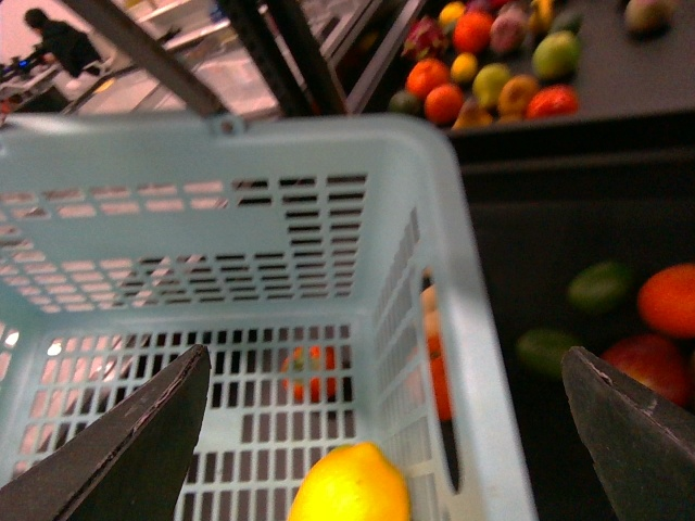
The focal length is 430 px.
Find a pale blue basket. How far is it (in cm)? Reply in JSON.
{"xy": [273, 217], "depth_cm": 29.5}
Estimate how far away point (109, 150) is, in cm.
24.9
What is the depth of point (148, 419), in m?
0.073
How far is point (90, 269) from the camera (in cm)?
33.4
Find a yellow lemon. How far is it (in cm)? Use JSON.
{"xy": [350, 482], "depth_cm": 26.1}
